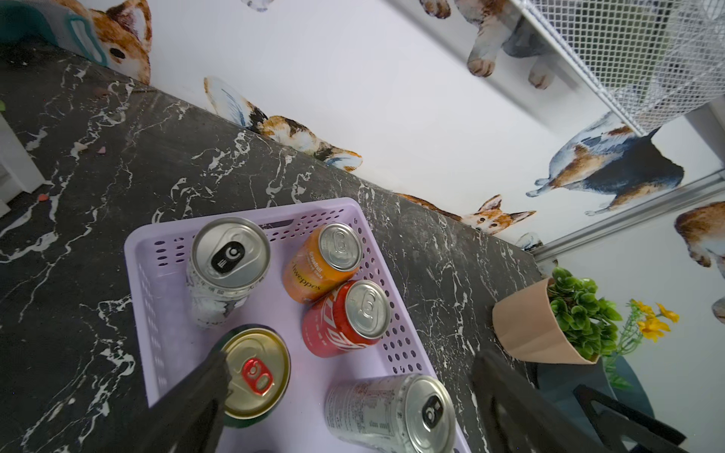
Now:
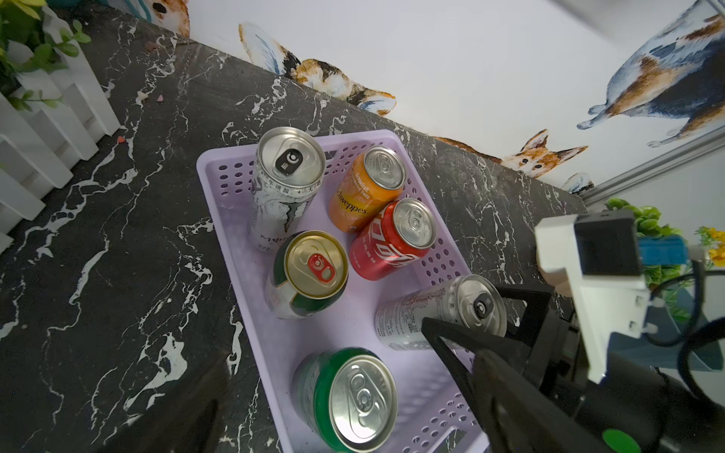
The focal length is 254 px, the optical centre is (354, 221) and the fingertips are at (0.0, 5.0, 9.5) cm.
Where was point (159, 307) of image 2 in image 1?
[55, 412]
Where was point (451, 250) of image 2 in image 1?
[407, 328]
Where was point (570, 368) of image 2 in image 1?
out of view
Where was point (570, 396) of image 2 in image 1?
out of view
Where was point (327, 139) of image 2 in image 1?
[284, 209]
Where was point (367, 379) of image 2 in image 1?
out of view
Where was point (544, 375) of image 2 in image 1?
out of view
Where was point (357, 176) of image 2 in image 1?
[311, 255]
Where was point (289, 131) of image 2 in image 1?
[233, 220]
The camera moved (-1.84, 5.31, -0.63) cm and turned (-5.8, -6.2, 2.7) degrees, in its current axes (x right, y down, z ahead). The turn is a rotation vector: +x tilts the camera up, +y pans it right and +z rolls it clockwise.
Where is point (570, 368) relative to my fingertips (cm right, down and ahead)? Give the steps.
In image 1: out of view, so can't triangulate
Estimated depth ≈ 16.3 cm
Right of the camera ≈ 13.9 cm
Down from the camera ≈ 8.9 cm
Offset = (right, down, depth) − fingertips = (13.9, 8.9, 16.3) − (0.0, 5.0, 9.5) = (13.9, 3.9, 6.8) cm
Is that point where the fingertips would close? no
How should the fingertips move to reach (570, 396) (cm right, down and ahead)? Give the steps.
In image 1: out of view, so can't triangulate
Estimated depth ≈ 15.2 cm
Right of the camera ≈ 13.0 cm
Down from the camera ≈ 9.9 cm
Offset = (right, down, depth) − fingertips = (13.0, 9.9, 15.2) − (0.0, 5.0, 9.5) = (13.0, 4.9, 5.7) cm
Is that point where the fingertips would close? no
